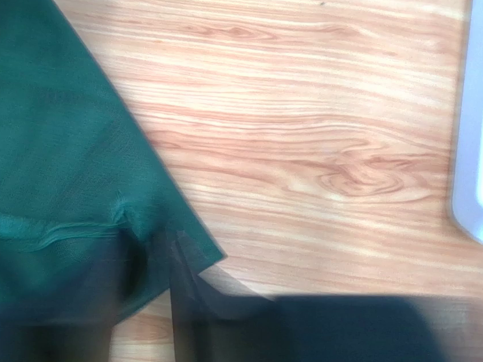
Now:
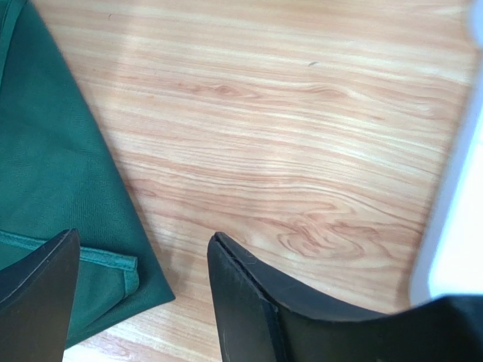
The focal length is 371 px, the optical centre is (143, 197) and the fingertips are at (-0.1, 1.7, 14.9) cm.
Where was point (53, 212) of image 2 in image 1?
[57, 177]
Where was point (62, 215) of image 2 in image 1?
[69, 180]
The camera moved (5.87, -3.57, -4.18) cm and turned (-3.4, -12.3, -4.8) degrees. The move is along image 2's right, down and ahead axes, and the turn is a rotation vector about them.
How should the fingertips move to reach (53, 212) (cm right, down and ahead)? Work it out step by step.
Same point in image 1: (57, 177)
Lens distortion: small
Without the rotation = (57, 177) rotated by (3.4, 12.3, 4.8) degrees = (141, 152)
Parallax in x = 141 - 53 = 88 px
Pixels from centre = 141 - 143 = -2 px
Depth = (focal length * move right - pixels from centre * move ahead) / parallax = (371 * 5.87 - (-2) * (-4.18)) / 88 = (2177.77 - 8.36) / 88 = 2169.41 / 88 = 24.7 cm
Right of the camera = (x - centre x) * depth / focal length = (53 - 143) * 24.7 / 371 = -6.0 cm
Down from the camera = (y - centre y) * depth / focal length = (212 - 197) * 24.7 / 371 = 1.0 cm
Offset = (right, down, depth) - fingertips = (-6.0, 1.0, 24.7) - (-0.1, 1.7, 14.9) = (-5.9, -0.7, 9.8) cm
Would closing now pinch that exact spot? no
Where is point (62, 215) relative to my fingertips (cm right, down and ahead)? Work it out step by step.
Same point in image 1: (69, 180)
Lens distortion: small
Without the rotation = (69, 180) rotated by (3.4, 12.3, 4.8) degrees = (152, 156)
Parallax in x = 152 - 62 = 90 px
Pixels from centre = 152 - 143 = 9 px
Depth = (focal length * move right - pixels from centre * move ahead) / parallax = (371 * 5.87 - 9 * (-4.18)) / 90 = (2177.77 - (-37.62)) / 90 = 2215.39 / 90 = 24.6 cm
Right of the camera = (x - centre x) * depth / focal length = (62 - 143) * 24.6 / 371 = -5.4 cm
Down from the camera = (y - centre y) * depth / focal length = (215 - 197) * 24.6 / 371 = 1.2 cm
Offset = (right, down, depth) - fingertips = (-5.4, 1.2, 24.6) - (-0.1, 1.7, 14.9) = (-5.3, -0.5, 9.7) cm
Would closing now pinch that exact spot? no
